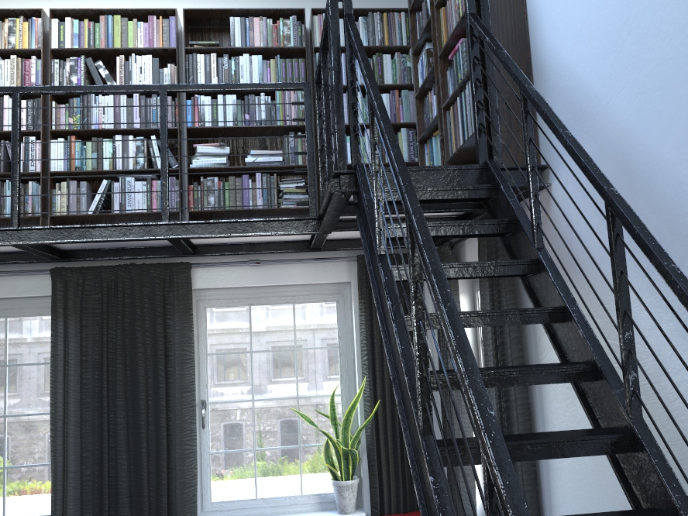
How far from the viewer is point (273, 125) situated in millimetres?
4738

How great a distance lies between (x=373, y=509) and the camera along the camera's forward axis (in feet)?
15.5

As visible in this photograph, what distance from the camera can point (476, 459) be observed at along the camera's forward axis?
1.79 metres

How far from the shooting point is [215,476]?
4860mm

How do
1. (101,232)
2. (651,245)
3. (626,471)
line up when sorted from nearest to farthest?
(651,245) < (626,471) < (101,232)

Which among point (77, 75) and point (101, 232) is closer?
point (101, 232)

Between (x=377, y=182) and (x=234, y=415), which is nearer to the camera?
(x=377, y=182)

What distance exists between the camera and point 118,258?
4739 millimetres

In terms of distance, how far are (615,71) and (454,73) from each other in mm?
1216

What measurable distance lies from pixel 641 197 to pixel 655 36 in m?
0.51

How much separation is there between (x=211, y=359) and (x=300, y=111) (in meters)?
1.87

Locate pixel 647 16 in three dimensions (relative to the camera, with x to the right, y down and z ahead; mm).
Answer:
(970, -772, 2171)

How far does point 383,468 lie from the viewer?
15.4 feet

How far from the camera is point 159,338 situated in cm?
466

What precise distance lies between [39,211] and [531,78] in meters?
3.26

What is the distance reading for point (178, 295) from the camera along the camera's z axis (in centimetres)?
473

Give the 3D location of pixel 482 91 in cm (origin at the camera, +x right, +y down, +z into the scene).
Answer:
(62, -74, 303)

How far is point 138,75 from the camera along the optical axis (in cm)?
470

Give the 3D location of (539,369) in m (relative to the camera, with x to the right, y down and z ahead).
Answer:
(0.57, 0.33, 2.01)

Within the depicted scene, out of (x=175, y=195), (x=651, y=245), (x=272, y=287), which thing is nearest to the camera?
(x=651, y=245)

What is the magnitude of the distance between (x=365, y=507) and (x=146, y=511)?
4.79ft

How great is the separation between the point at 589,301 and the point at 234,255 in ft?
9.29

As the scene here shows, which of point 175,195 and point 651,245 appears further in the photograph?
point 175,195
